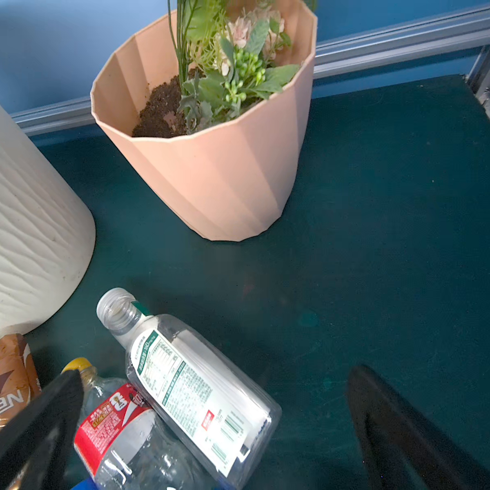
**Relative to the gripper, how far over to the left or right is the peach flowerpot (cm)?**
1.5 right

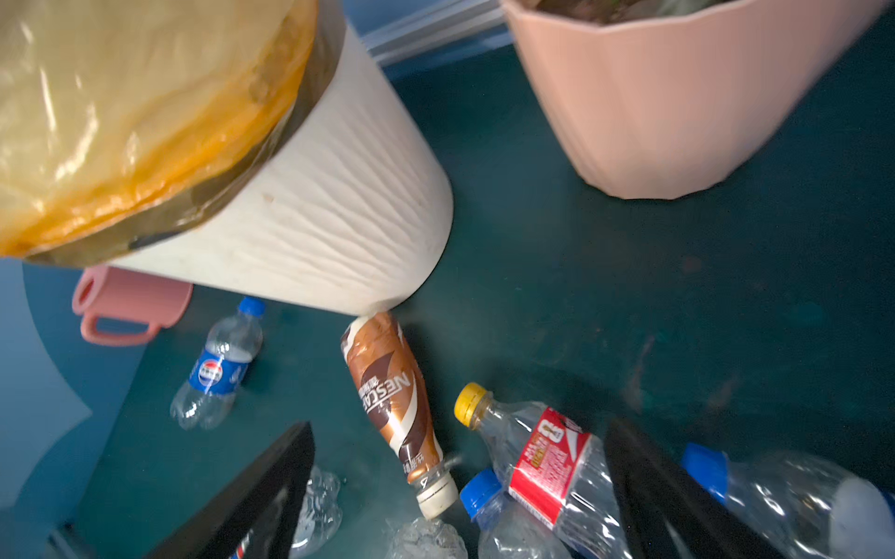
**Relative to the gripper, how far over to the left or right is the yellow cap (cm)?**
2.2 right

